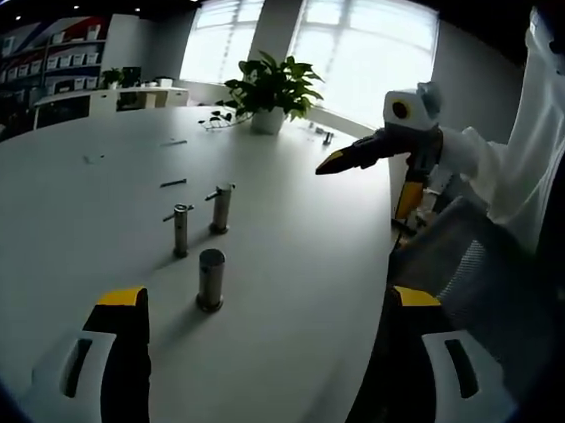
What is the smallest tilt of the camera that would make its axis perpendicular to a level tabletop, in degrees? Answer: 59°
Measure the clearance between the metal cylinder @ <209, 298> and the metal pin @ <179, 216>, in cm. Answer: 5.5 cm
